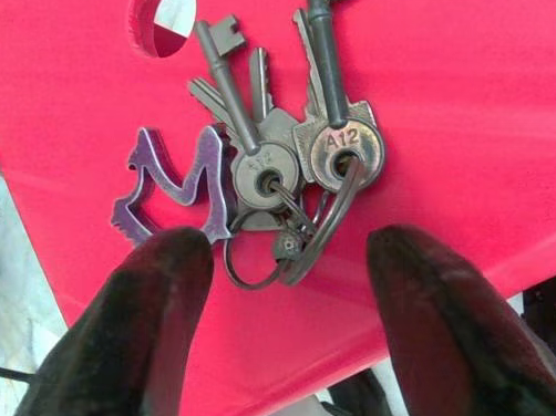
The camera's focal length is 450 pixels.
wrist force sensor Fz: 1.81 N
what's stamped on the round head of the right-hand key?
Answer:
It's stamped with "A12".
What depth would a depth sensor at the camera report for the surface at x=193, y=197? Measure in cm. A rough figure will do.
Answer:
Depth: 14 centimeters.
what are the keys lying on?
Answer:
A bright pink-red sheet.
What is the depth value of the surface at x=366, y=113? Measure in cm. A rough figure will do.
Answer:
The camera is 11 centimeters from the surface at x=366, y=113.
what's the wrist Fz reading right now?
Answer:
Wrist Fz is reading 1.81 N.
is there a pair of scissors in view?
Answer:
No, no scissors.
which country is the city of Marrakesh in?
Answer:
Morocco
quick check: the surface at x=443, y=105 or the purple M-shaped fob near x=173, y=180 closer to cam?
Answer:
The surface at x=443, y=105 sits closer.
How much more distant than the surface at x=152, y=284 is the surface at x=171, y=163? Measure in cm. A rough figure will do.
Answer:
I'd say 8 centimeters.
